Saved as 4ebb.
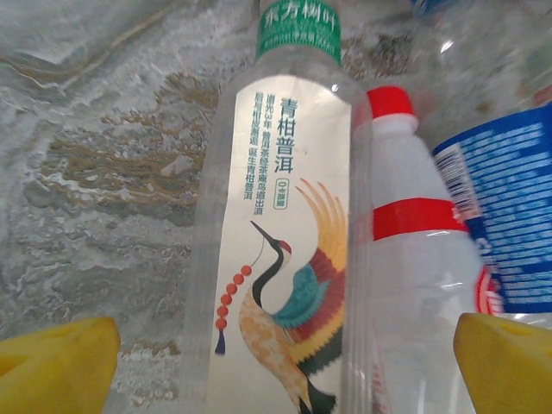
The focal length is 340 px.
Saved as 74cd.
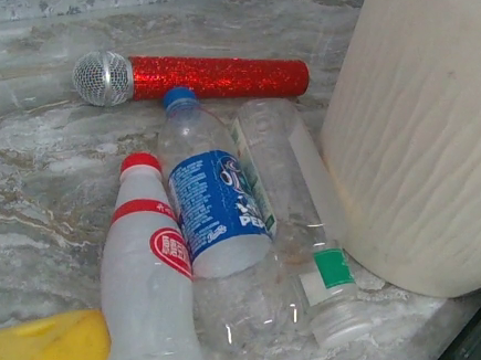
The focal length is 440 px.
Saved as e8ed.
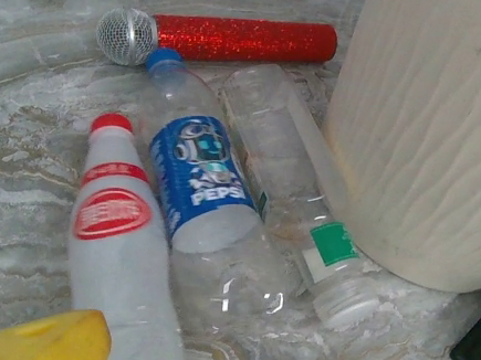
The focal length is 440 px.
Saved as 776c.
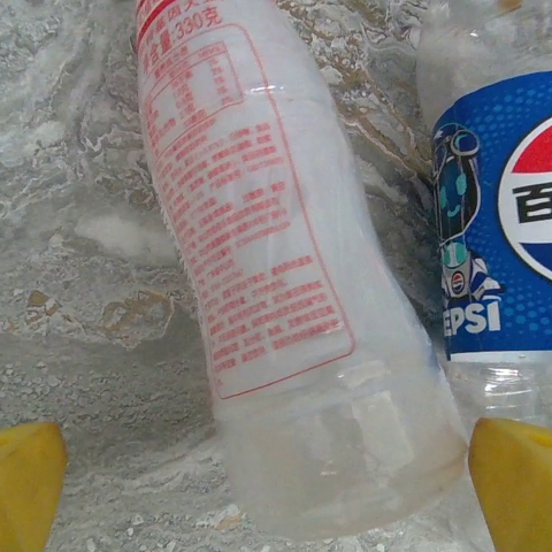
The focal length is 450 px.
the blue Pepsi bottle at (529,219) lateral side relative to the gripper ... Right.
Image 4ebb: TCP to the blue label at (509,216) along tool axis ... 2.0 inches.
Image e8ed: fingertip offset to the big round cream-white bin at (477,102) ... Right: 3.0 inches, up: 0.5 inches and forward: 5.1 inches.
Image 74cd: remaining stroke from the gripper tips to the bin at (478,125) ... 5.5 inches.
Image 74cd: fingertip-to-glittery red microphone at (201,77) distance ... 14.5 inches.
